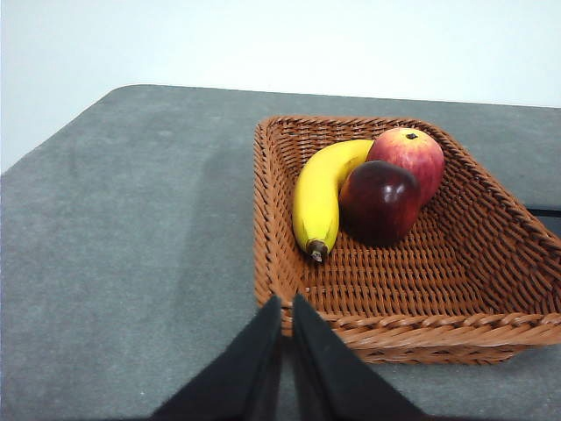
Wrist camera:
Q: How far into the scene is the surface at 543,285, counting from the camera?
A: That's 9.8 in.
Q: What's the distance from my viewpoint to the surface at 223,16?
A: Estimated at 25.3 in.
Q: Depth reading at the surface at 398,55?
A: I'd estimate 26.7 in.
